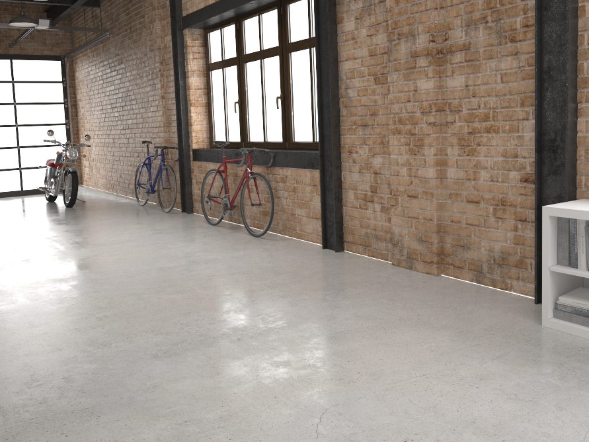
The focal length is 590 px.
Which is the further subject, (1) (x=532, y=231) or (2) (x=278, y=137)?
(2) (x=278, y=137)

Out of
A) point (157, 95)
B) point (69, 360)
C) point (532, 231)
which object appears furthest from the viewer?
point (157, 95)

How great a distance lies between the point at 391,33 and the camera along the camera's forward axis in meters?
4.56

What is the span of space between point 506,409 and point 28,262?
458cm

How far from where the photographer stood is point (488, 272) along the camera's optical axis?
417 centimetres

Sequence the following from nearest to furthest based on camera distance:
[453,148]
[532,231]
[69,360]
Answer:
[69,360], [532,231], [453,148]

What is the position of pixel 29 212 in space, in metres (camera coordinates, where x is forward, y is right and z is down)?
(9.23, -4.23, -0.13)

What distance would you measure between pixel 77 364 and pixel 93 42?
929cm

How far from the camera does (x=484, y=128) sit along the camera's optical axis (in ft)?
13.2

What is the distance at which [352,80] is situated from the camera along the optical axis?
510 cm

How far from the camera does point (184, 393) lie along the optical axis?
2.70 meters

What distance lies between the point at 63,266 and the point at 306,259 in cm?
219

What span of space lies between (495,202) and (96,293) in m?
2.95

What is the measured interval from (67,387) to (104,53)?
9.44 m

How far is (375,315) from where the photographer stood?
3681 mm

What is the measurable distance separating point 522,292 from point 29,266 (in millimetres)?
4183

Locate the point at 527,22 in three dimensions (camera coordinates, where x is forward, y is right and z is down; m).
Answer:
(3.65, 1.46, -1.24)

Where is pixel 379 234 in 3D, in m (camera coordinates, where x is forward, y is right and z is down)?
(5.06, 0.73, 0.11)

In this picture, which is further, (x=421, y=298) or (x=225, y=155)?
(x=225, y=155)

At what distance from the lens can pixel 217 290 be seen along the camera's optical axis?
436 centimetres

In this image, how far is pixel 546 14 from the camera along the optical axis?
3.48 metres

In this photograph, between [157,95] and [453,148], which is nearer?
[453,148]

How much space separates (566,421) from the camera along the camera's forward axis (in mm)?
2360
